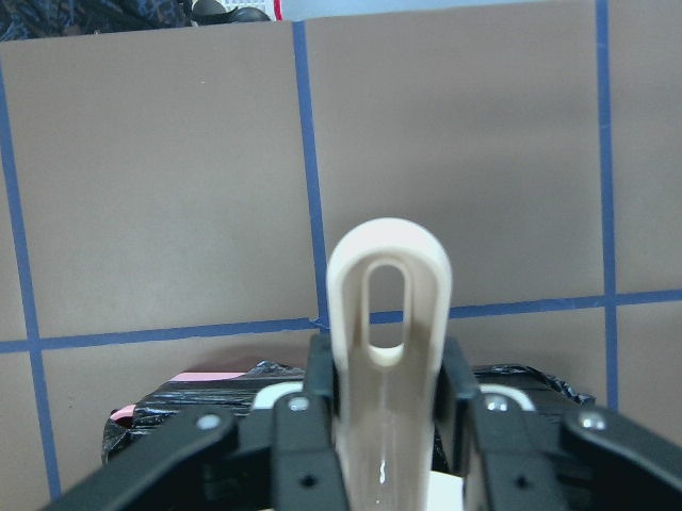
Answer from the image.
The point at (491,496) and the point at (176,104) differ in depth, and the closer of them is the point at (491,496).
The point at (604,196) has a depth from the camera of 15.9 inches.
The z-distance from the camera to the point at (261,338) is 16.6 inches.
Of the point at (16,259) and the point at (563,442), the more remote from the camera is the point at (16,259).
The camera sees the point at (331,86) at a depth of 15.5 inches.
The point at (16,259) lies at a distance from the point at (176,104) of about 7.3 inches.
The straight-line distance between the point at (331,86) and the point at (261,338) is 8.5 inches.
